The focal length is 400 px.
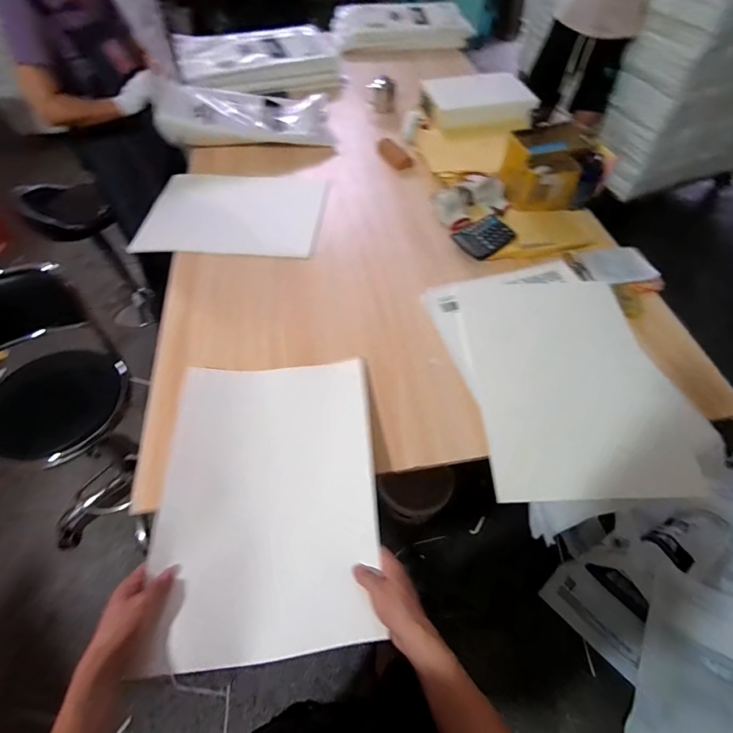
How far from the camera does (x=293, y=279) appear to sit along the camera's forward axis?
1.049m

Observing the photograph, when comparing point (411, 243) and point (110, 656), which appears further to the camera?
point (411, 243)

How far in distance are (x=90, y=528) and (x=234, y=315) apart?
3.477 ft

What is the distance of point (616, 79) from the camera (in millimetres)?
1953

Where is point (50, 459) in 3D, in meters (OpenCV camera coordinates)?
(-0.809, 0.239, 1.026)

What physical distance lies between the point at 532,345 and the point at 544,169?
54.5cm

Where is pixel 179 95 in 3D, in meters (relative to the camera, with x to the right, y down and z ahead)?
(-0.585, -0.847, 1.253)

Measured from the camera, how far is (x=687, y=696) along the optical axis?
1180 mm

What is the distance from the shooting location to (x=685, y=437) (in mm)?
725

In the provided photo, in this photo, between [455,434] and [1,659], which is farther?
[1,659]

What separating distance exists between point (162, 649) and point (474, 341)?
78.8cm

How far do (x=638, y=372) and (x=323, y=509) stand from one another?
654 millimetres

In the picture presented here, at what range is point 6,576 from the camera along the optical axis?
54.06 inches

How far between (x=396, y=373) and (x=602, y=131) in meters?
2.055

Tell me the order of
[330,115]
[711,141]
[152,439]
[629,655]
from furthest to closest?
[711,141], [330,115], [629,655], [152,439]

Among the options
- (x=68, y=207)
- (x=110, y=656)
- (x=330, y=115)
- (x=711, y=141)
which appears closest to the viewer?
(x=110, y=656)

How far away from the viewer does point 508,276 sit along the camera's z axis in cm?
100.0

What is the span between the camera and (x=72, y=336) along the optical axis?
1.720 metres

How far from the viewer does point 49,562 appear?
4.592 feet

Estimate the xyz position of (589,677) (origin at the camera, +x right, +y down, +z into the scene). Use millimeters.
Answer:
(693, 966, 1247)

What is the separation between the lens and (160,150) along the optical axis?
1450 millimetres

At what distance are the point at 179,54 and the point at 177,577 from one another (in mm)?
1952

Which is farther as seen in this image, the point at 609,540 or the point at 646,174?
the point at 646,174
